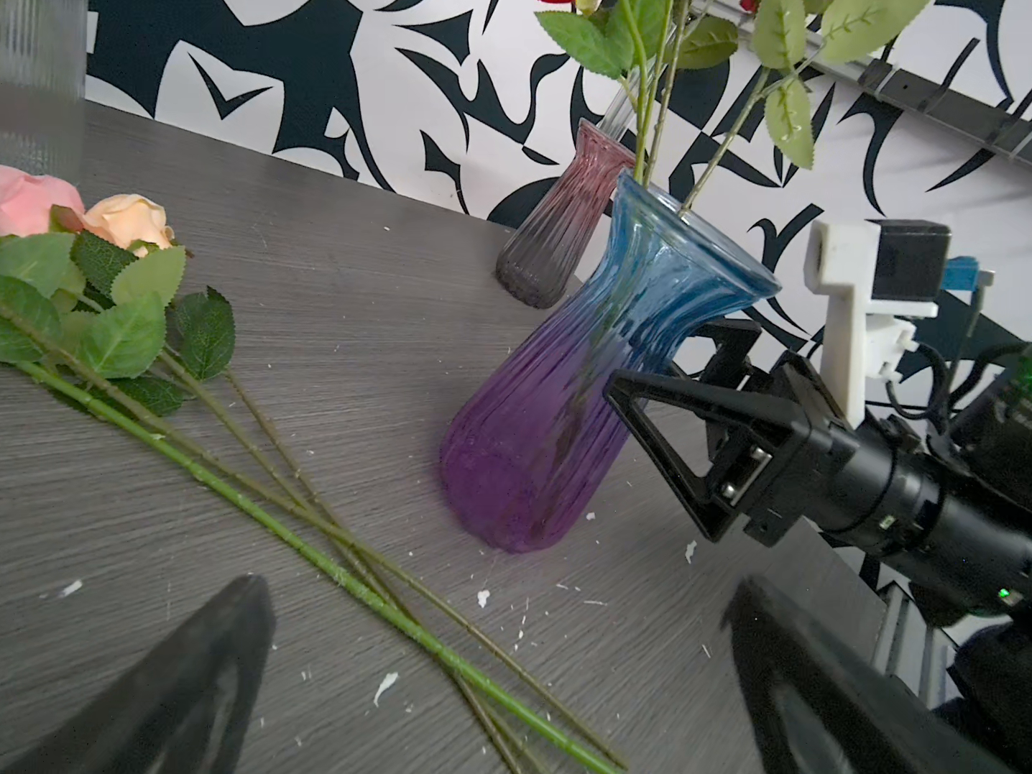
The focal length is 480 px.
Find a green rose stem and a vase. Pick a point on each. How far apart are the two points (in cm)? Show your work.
Green rose stem: pixel (459, 665), depth: about 23.9 cm
Vase: pixel (536, 261), depth: about 63.1 cm
Offset in the image plane: about 25.1 cm
Depth offset = 63.1 - 23.9 = 39.2 cm
Total distance = sqrt(offset in the image plane^2 + depth offset^2) = sqrt(25.1^2 + 39.2^2) = 46.5 cm
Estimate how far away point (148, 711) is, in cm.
6.5
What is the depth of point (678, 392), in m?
0.22
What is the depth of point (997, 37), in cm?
56.0
